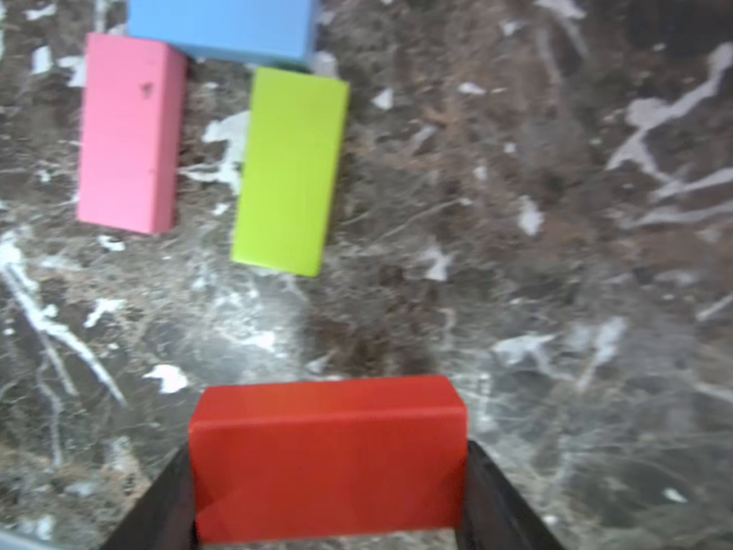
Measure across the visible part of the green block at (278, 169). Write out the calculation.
True size: about 3.0 cm
Edges: (244, 164), (334, 179)
Apparent size = sqrt((334 - 244)^2 + (179 - 164)^2) = 91 px
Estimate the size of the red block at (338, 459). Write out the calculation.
True size: about 6.1 cm
Edges: (192, 466), (466, 453)
Apparent size = sqrt((466 - 192)^2 + (466 - 453)^2) = 274 px
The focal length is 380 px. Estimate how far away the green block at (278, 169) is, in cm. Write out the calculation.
Distance = focal length * true size / apparent size = 380 * 3.0 / 91 = 12.5 cm
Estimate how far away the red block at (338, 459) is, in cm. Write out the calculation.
Distance = focal length * true size / apparent size = 380 * 6.1 / 274 = 8.5 cm
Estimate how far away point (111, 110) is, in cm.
13.0
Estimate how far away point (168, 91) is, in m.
0.13
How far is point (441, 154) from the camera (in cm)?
13.2
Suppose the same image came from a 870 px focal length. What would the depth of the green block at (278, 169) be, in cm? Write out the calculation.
Distance = focal length * true size / apparent size = 870 * 3.0 / 91 = 28.7 cm
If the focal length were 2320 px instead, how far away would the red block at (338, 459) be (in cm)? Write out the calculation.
Distance = focal length * true size / apparent size = 2320 * 6.1 / 274 = 51.6 cm
